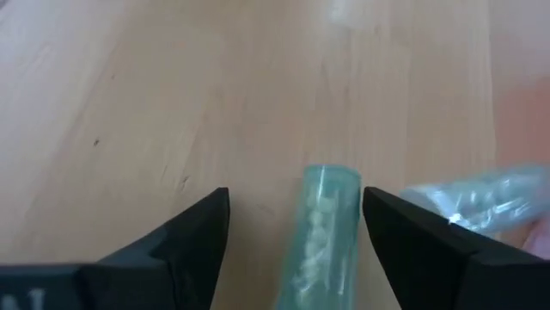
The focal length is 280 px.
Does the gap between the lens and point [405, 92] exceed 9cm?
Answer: yes
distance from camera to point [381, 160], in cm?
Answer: approximately 12.1cm
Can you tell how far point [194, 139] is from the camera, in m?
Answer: approximately 0.109m
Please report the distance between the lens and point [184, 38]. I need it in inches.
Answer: approximately 4.8in
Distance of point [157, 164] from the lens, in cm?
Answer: approximately 10.4cm
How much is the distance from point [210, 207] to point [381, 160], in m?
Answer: approximately 0.076m
